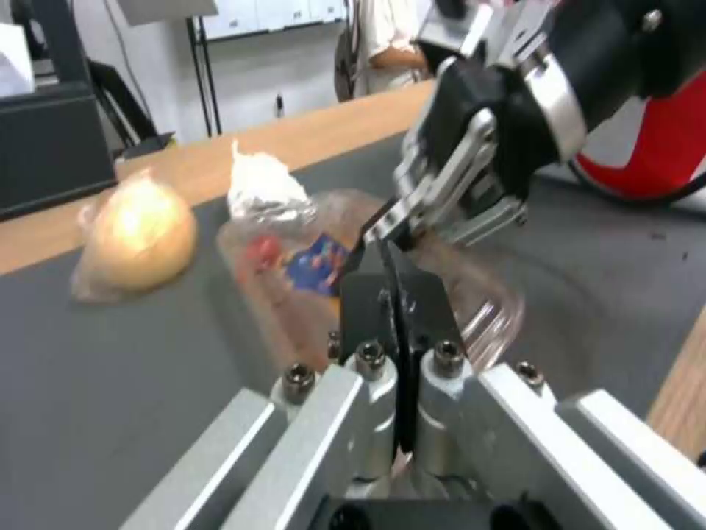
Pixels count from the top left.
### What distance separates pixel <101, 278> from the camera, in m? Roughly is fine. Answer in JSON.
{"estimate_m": 0.26}

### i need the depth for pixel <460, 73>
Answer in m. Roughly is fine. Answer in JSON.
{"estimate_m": 0.17}

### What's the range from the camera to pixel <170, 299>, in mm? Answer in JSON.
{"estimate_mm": 273}

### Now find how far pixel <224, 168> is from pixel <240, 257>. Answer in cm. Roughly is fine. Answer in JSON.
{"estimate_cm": 23}

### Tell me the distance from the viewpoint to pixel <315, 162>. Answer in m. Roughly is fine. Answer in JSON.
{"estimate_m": 0.49}

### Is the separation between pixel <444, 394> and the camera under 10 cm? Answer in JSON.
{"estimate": true}

